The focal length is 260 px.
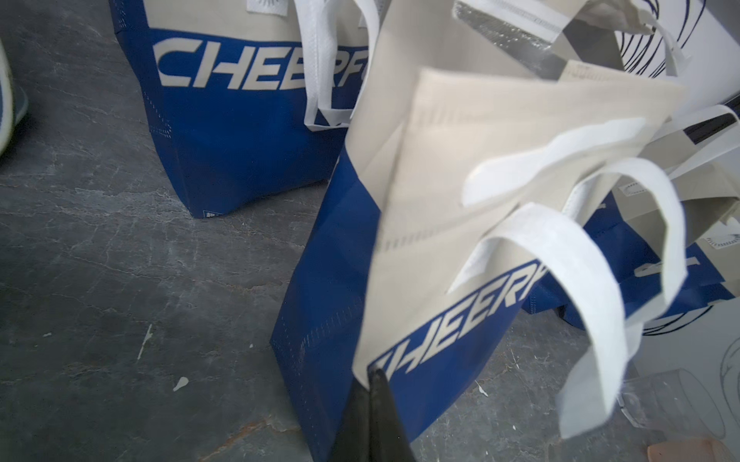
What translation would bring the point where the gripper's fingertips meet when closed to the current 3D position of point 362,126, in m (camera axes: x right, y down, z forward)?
(-0.002, -0.090, 0.006)

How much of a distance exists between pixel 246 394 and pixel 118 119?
0.31 metres

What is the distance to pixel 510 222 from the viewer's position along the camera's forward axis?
0.237 feet

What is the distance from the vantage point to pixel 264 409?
226mm

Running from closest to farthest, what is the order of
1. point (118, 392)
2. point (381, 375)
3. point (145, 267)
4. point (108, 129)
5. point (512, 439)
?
point (381, 375) → point (118, 392) → point (145, 267) → point (108, 129) → point (512, 439)

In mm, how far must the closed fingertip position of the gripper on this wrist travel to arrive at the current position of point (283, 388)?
184

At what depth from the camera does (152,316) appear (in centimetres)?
22.2

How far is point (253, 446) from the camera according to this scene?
0.693ft

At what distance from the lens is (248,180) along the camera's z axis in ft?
0.82

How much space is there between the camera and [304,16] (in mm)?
142

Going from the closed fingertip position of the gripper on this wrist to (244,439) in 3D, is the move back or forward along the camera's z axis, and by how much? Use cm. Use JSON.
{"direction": "forward", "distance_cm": 11.6}

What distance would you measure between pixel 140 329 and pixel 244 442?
12.2 cm

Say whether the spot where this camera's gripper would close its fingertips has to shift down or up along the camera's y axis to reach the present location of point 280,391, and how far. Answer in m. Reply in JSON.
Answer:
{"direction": "down", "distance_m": 0.086}

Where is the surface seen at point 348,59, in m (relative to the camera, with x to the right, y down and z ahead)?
(-0.015, -0.131, 0.207)

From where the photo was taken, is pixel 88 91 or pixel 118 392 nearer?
pixel 118 392

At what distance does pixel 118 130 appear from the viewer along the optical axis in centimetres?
28.4

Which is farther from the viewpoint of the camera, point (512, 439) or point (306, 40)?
point (512, 439)

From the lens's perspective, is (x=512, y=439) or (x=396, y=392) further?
(x=512, y=439)

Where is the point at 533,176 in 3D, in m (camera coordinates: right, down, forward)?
(0.045, -0.015, 0.070)

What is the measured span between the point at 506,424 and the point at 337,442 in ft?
1.20

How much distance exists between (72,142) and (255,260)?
20.8 centimetres

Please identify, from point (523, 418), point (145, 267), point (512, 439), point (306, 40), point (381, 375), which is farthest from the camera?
point (523, 418)

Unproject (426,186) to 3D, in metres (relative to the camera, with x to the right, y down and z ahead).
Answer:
(0.012, -0.009, 0.052)

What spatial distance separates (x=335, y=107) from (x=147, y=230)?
0.698 ft

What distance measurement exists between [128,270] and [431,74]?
0.975ft

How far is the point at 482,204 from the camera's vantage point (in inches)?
2.48

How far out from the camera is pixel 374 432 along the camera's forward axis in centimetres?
6.4
